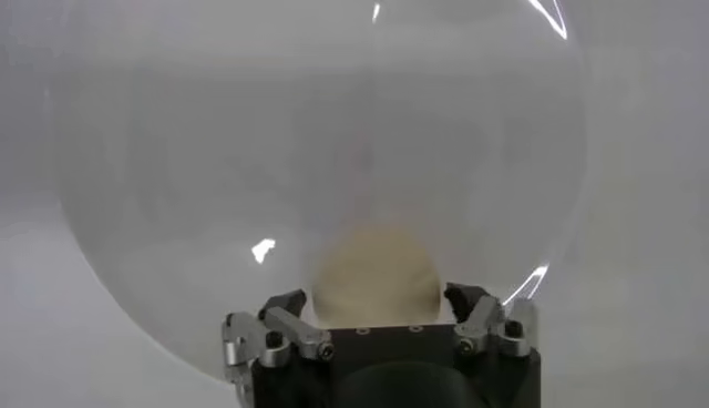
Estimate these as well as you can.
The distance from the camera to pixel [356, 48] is 23cm.
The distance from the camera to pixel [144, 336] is 22cm.
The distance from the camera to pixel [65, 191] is 21cm.
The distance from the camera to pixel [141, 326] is 22cm.
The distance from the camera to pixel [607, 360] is 28cm.
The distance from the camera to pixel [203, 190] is 22cm.
